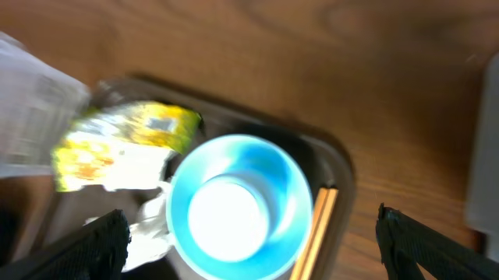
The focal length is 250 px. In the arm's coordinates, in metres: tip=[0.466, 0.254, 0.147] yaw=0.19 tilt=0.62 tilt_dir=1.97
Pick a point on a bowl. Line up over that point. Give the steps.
Bowl: at (239, 204)
Spot straight below the gripper: (263, 212)
Gap right in the image ~ -0.015 m
Gap up in the image ~ 0.005 m
Image right, in the arm's axes = (cos(yaw), sin(yaw)) = (cos(0.19), sin(0.19)) = (0.982, 0.189)
Image up, in the arm's axes = (-sin(yaw), cos(yaw)) = (-0.189, 0.982)
Move = gap right * image right + gap up * image up = -0.015 * (0.982, 0.189) + 0.005 * (-0.189, 0.982) = (-0.016, 0.002) m
New position = tip + move = (0.466, 0.254) + (-0.016, 0.002) = (0.450, 0.256) m
Distance to move = sqrt((-0.016)**2 + 0.002**2) = 0.016 m
Lined up already (within 0.02 m)? 0.016 < 0.02, so yes
